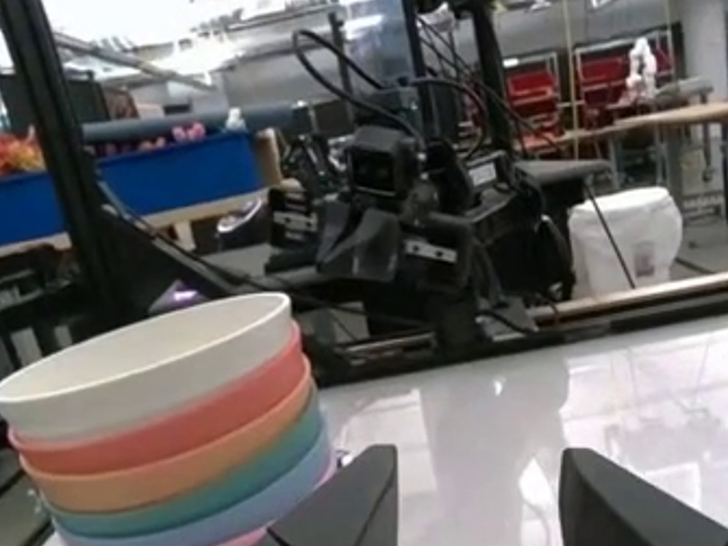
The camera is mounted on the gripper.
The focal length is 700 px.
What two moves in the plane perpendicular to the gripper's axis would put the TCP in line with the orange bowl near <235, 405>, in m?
Left by 0.084m and down by 0.072m
